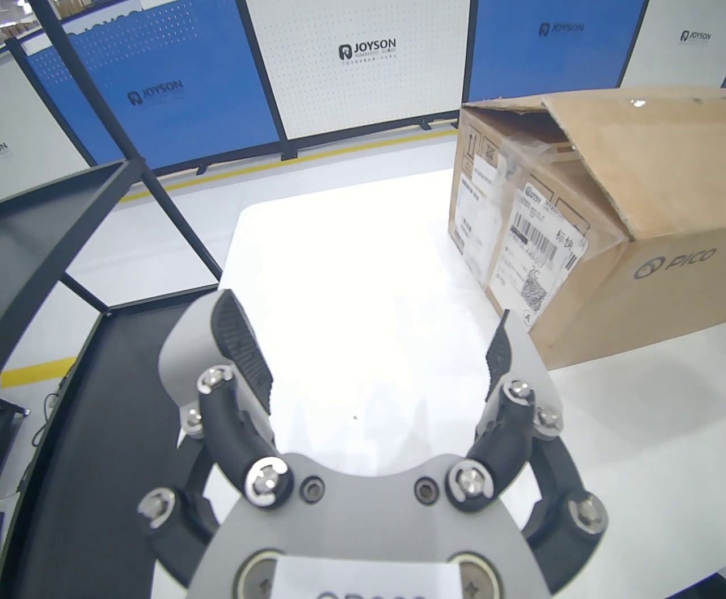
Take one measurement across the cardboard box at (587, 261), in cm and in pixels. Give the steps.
Physical span ≈ 22.1 cm
Edge pixels: (587, 91), (587, 359)
Apparent span = 359 − 91 = 268 px
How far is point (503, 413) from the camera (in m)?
0.080
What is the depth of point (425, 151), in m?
2.062
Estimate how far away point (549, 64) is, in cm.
205.4
